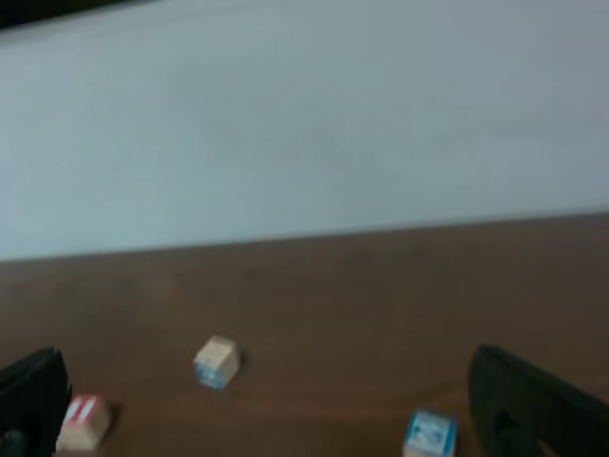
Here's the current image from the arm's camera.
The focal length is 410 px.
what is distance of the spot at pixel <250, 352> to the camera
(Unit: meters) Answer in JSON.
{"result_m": 0.433}

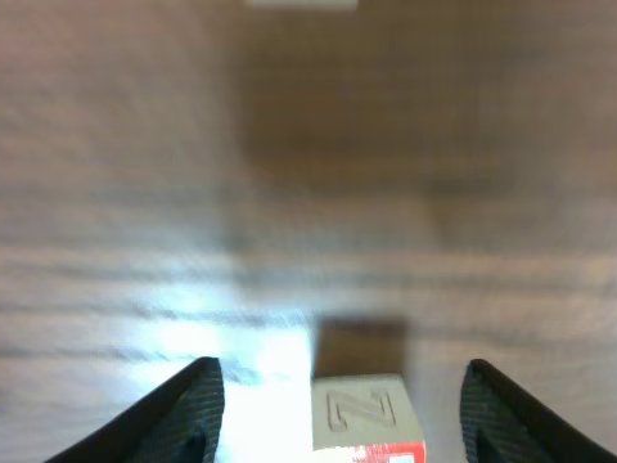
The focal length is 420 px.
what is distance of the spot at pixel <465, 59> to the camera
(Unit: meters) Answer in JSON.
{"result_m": 0.110}

